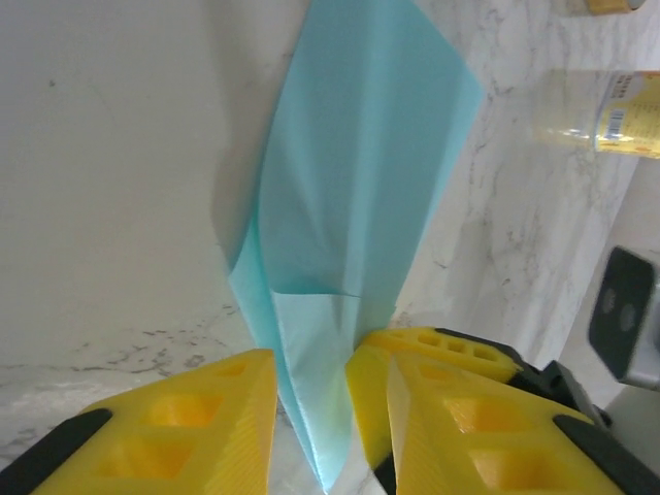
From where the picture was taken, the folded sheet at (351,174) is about 138 mm away.
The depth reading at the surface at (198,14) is 86 mm.
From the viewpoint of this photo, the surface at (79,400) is 92 mm away.
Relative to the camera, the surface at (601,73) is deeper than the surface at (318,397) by 166 mm.
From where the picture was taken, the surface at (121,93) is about 80 mm away.
